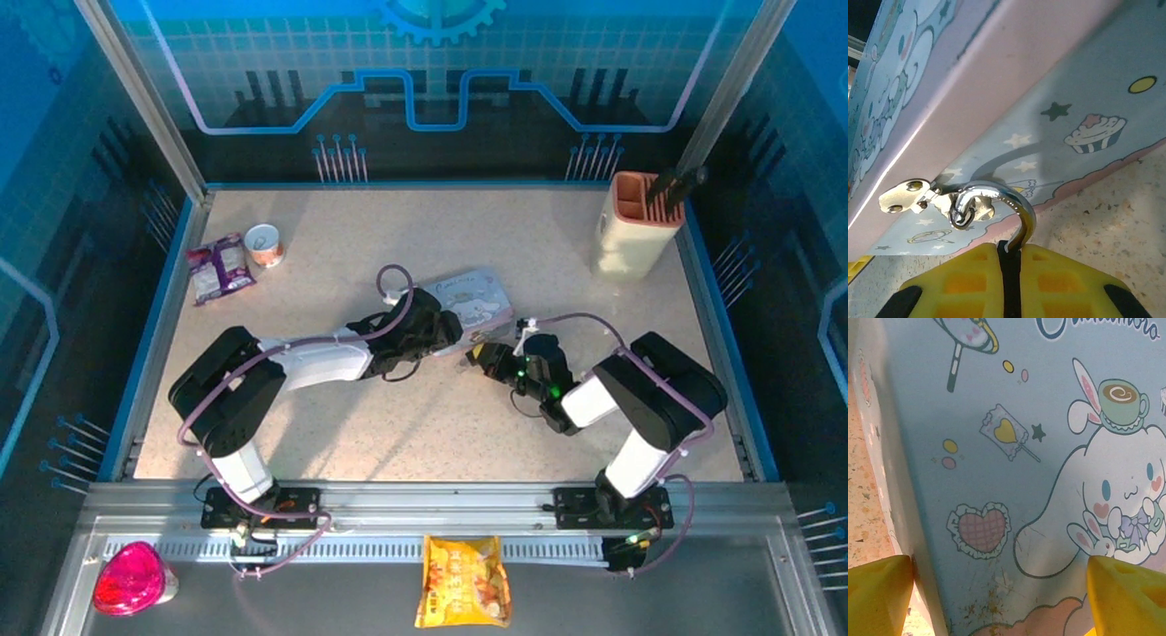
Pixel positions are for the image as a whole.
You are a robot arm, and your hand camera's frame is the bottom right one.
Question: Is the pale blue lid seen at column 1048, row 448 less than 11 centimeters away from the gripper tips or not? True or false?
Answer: true

